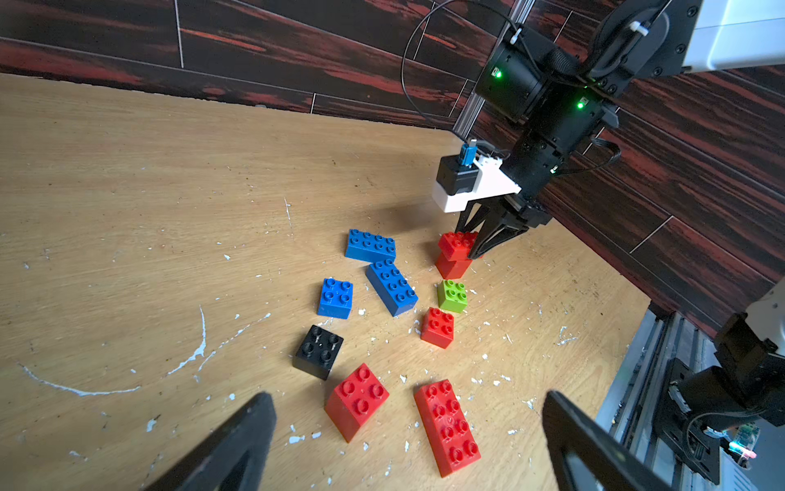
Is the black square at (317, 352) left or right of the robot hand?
With respect to the fingers, the black square at (317, 352) is located on the left.

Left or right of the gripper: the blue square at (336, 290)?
The blue square at (336, 290) is positioned to the gripper's left.

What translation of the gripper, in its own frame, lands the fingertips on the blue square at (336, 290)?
Measured from the fingertips in the gripper's own frame, the blue square at (336, 290) lies 6.3 cm to the left, 7.6 cm down and 16.9 cm forward.

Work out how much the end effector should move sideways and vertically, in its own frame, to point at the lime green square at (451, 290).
To center the lime green square at (451, 290) on the tool axis, the gripper moves 6.6 cm to the right and 11.3 cm down.

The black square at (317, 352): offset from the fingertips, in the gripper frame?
The TCP reaches the black square at (317, 352) after a tool-frame translation of 6.9 cm to the left, 9.1 cm down and 10.8 cm forward.

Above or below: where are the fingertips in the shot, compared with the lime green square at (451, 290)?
In the shot, the fingertips are below the lime green square at (451, 290).

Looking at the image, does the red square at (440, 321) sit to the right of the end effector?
Yes.

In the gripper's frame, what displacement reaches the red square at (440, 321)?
The fingertips will meet the red square at (440, 321) after a gripper-frame move of 4.7 cm to the right, 12.1 cm down and 17.7 cm forward.

